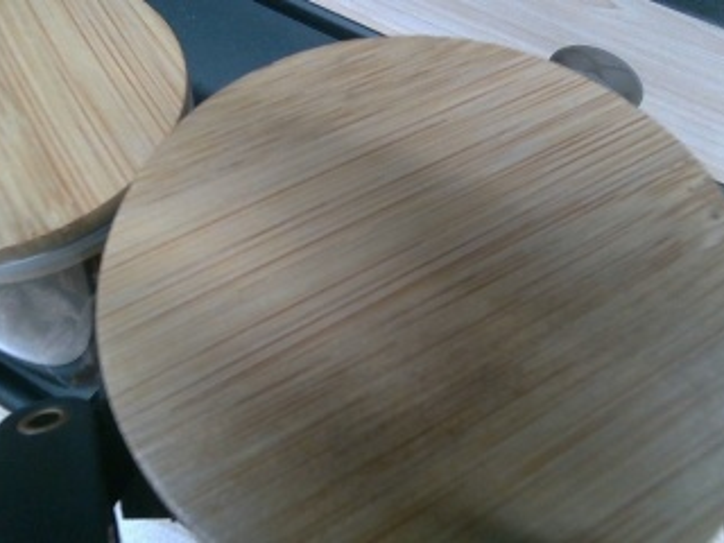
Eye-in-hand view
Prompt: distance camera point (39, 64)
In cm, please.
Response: 8.3 cm

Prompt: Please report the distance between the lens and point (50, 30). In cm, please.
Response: 8.7 cm

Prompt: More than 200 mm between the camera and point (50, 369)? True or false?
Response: false

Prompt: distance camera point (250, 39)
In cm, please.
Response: 21.7 cm

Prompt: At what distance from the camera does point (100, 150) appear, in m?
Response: 0.076 m

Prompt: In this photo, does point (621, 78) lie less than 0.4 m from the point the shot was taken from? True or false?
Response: true

